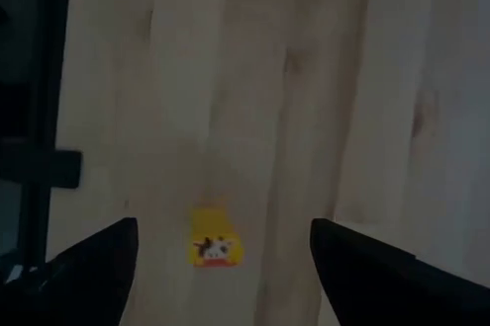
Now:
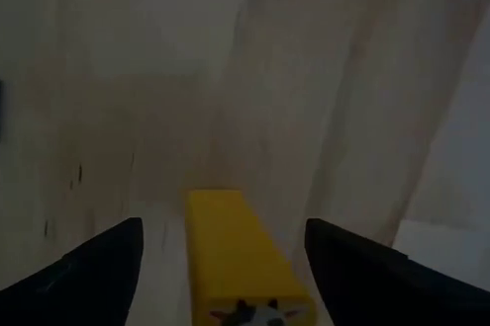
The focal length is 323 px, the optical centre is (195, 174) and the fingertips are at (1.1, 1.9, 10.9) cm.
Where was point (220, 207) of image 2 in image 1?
[205, 213]
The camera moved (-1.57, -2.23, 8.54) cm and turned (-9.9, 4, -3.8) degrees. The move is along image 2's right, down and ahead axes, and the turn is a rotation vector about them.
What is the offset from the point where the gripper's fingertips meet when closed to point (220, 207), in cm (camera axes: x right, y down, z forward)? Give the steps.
Same point in image 1: (205, 213)
Lens distortion: small
With the camera's turn undone = (205, 213) rotated by (9.9, -4, 3.8) degrees = (182, 157)
Shift in y = 157 - 207 = -50 px
Pixels from centre = 157 - 174 = -17 px
Depth = (focal length · move down - pixels from centre · move ahead) / shift = (323 · (-2.23) - (-17) · 8.54) / (-50) = (-720.29 - (-145.18)) / (-50) = -575.11 / (-50) = 11.5 cm
Right of the camera = (x - centre x) · depth / focal length = (220 - 195) · 11.5 / 323 = 0.9 cm
Down from the camera = (y - centre y) · depth / focal length = (207 - 174) · 11.5 / 323 = 1.2 cm
From the fingertips = (right, down, depth) - fingertips = (0.9, 1.2, 11.5) - (1.1, 1.9, 10.9) = (-0.2, -0.7, 0.6) cm
Would closing now pinch that exact spot? maybe
